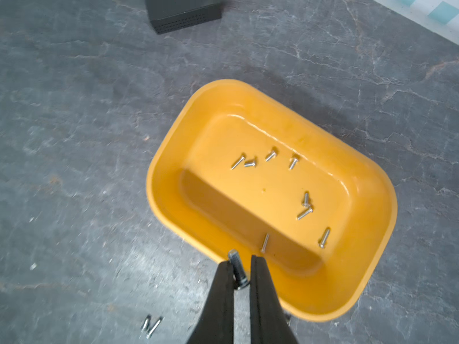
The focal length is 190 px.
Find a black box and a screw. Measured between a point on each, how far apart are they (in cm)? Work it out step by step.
Black box: pixel (171, 15), depth ≈ 26.4 cm
Screw: pixel (328, 230), depth ≈ 25.3 cm
Gap across the image ≈ 34.3 cm
Depth gap = 26.4 - 25.3 = 1.1 cm
Distance = √(gap across the image² + depth gap²) = √(34.3² + 1.1²) = 34.3 cm
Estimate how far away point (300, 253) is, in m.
0.253
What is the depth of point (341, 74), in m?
0.276
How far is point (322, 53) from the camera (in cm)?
27.9
